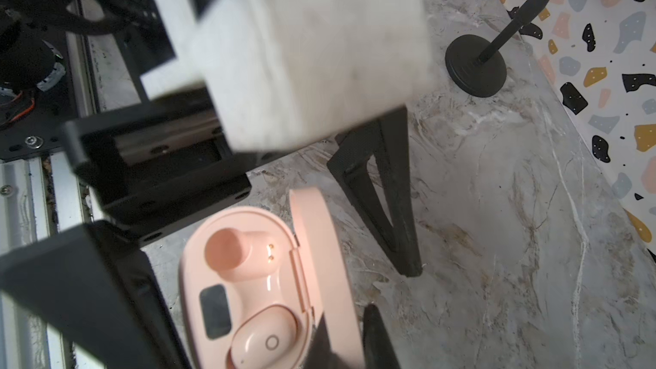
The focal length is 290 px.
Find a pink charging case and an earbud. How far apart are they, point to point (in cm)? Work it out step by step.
Pink charging case: at (250, 269), depth ≈ 10.2 cm
Earbud: at (264, 338), depth ≈ 9.1 cm
Difference in the image plane ≈ 1.9 cm
Depth difference = 10.2 − 9.1 = 1.1 cm
Total distance = √(difference in the image plane² + depth difference²) = √(1.9² + 1.1²) = 2.2 cm
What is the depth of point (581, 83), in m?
0.535
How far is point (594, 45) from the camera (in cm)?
50.2
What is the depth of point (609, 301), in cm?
43.2
